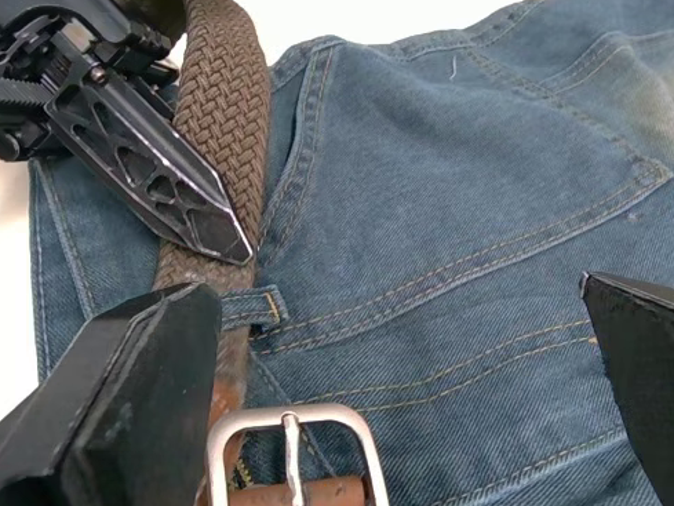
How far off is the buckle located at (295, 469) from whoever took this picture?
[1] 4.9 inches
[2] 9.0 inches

1

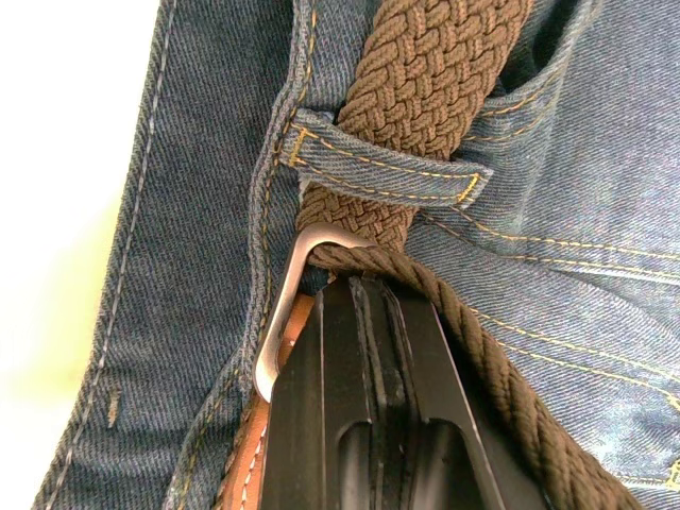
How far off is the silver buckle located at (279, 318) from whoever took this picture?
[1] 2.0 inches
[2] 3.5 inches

2

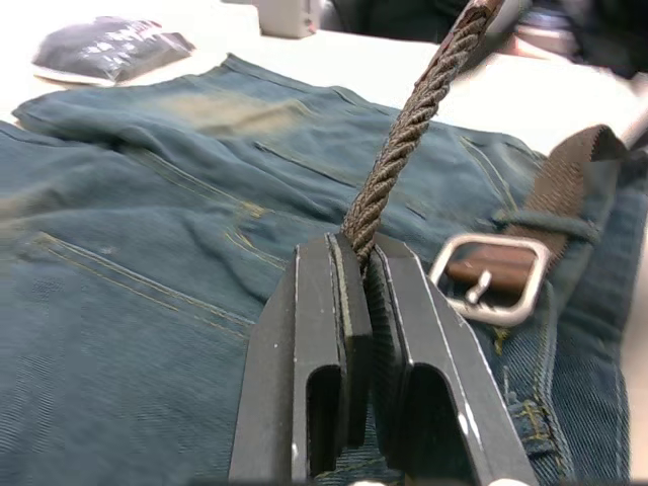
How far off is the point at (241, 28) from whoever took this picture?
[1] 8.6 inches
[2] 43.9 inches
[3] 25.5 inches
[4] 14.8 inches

3

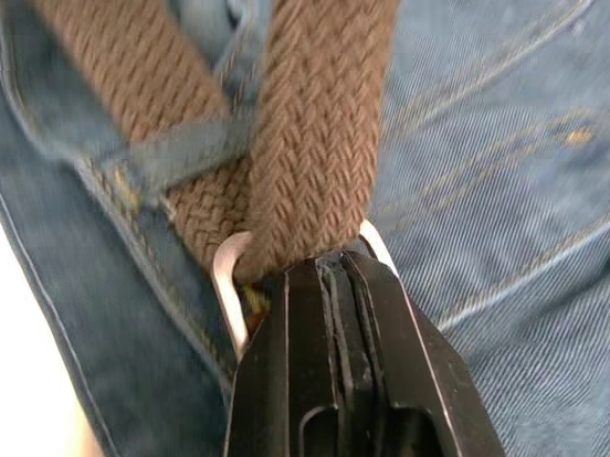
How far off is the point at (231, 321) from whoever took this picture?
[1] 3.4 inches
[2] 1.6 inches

1

